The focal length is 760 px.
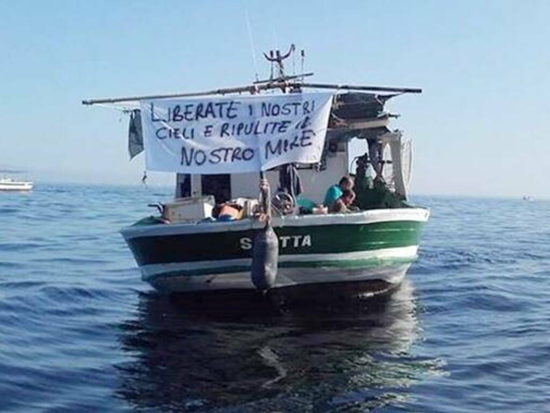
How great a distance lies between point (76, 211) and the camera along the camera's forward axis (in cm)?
5106

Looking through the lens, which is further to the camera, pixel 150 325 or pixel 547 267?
pixel 547 267

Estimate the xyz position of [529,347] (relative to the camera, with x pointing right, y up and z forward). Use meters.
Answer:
(3.86, -2.13, 11.59)

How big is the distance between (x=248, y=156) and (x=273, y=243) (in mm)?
2066

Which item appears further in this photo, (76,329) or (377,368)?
(76,329)

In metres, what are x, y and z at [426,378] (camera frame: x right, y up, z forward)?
(1.92, -2.19, 9.70)

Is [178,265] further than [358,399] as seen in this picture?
Yes

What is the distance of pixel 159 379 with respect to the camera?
9602 mm

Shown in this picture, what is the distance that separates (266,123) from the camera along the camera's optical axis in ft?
46.0

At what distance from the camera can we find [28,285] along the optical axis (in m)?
17.1

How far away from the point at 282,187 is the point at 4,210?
37142mm

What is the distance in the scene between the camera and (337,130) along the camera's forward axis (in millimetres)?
16547

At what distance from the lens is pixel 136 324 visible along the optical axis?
13367 millimetres

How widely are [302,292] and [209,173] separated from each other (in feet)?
9.13

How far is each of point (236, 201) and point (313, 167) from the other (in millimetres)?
3094

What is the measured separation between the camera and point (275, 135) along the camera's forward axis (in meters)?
14.0

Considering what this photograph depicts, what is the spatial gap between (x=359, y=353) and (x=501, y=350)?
216 cm

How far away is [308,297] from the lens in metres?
14.3

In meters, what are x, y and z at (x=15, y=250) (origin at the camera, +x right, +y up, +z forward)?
(-8.32, -1.41, 24.52)

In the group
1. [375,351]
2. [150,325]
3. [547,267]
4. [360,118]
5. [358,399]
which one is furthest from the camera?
[547,267]

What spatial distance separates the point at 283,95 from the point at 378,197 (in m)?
4.55

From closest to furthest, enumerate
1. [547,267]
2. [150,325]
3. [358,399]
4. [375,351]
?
[358,399] < [375,351] < [150,325] < [547,267]

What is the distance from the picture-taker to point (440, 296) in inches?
669
